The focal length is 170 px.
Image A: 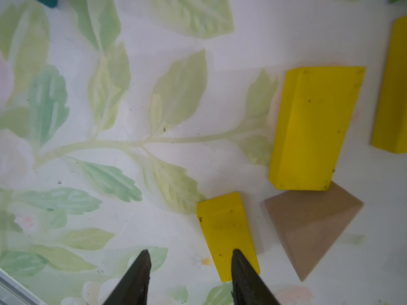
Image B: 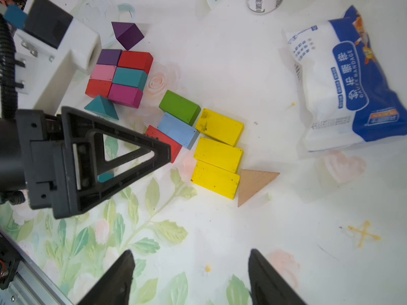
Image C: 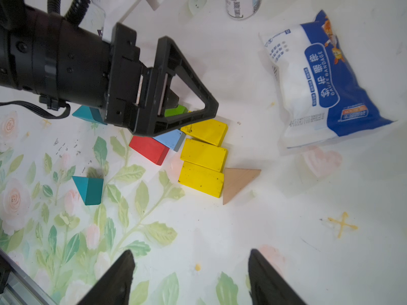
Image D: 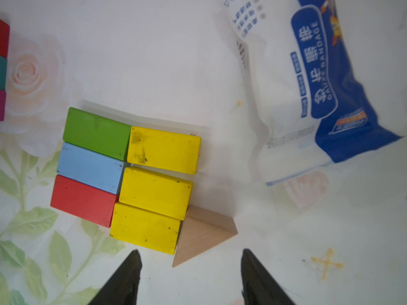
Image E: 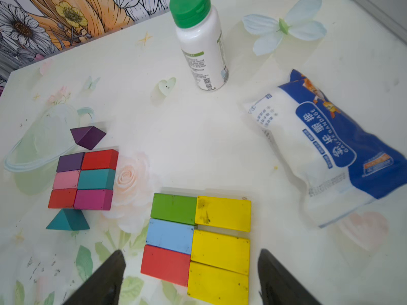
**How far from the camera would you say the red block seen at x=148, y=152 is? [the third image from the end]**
10.1 inches, roughly.

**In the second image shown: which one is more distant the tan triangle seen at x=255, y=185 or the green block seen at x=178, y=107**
The green block, by depth.

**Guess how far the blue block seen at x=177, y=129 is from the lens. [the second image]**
Roughly 9.9 inches from the viewpoint.

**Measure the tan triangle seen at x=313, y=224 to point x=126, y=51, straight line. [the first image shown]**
Close to 5.3 inches.

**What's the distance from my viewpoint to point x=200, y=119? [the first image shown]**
It's 4.2 inches away.

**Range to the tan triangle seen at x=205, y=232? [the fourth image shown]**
Depth: 5.1 inches.

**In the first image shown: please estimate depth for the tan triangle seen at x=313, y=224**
Depth: 3.8 inches.

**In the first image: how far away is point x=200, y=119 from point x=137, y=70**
Somewhere around 1.8 inches.

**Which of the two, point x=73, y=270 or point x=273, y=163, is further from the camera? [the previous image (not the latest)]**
My answer is point x=73, y=270.

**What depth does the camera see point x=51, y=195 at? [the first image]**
I'd estimate 4.8 inches.

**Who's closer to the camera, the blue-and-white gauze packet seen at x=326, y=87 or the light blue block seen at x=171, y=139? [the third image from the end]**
Going with the blue-and-white gauze packet.

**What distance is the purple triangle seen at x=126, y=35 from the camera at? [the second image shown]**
The depth is 11.8 inches.

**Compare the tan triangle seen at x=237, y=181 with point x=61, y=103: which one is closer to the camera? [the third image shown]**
Point x=61, y=103, I think.

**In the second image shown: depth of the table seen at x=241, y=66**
Its depth is about 10.1 inches.

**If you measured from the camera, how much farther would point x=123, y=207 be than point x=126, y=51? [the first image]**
It's 1.3 inches deeper.

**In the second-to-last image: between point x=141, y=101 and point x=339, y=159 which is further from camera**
That would be point x=141, y=101.

